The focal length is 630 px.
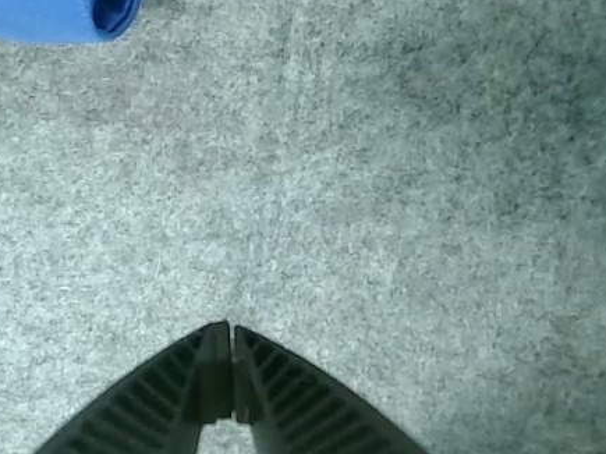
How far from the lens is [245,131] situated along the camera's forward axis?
22.1cm

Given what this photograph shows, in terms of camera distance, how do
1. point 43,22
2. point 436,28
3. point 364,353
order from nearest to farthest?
point 43,22, point 436,28, point 364,353

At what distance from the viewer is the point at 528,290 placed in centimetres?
23.0

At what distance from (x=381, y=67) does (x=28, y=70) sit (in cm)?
12.4

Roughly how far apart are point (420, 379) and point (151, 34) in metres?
0.16

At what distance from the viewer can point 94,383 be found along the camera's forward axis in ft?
0.80

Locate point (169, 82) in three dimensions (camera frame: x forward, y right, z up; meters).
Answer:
(0.219, -0.047, 0.051)

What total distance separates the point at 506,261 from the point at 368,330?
0.06 m

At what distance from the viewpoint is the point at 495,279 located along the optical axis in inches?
9.04

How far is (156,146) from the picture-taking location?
8.80 inches

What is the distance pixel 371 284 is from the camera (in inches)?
9.06

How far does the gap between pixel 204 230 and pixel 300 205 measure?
3.7cm

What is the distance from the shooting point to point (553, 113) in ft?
0.72

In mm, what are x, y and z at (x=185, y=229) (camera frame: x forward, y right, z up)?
(229, -43, -1)

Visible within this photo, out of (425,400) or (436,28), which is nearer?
(436,28)

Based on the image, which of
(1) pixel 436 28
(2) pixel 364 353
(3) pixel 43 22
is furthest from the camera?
(2) pixel 364 353

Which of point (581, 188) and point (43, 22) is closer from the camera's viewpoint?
point (43, 22)

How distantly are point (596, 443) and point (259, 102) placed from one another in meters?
0.18

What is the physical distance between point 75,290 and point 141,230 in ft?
0.12

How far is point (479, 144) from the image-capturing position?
22.1 centimetres

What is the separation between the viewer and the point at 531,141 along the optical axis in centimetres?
22.0

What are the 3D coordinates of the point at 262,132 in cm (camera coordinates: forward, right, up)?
(22.1, -1.4, 3.3)

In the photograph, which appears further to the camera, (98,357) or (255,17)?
(98,357)
